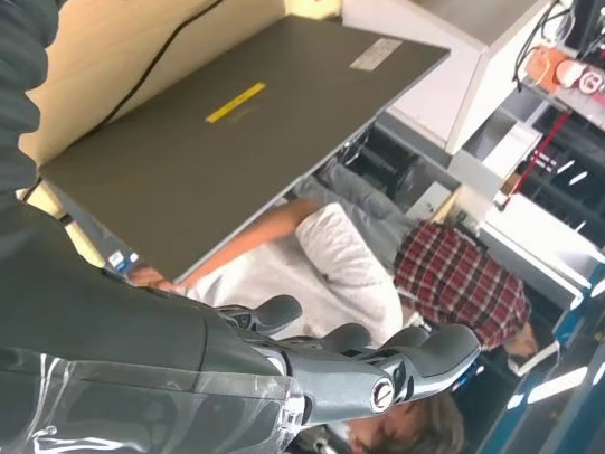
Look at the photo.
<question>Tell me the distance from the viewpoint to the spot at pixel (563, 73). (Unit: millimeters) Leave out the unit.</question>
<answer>732</answer>
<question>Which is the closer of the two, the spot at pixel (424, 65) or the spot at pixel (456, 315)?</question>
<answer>spot at pixel (424, 65)</answer>
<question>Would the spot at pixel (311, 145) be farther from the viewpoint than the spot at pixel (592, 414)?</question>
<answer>nope</answer>
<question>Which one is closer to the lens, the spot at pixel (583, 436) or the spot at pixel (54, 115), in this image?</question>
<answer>spot at pixel (54, 115)</answer>
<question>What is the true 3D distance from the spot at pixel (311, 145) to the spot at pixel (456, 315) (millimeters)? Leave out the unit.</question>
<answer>1989</answer>
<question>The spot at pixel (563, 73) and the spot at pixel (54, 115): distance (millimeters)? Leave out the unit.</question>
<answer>717</answer>
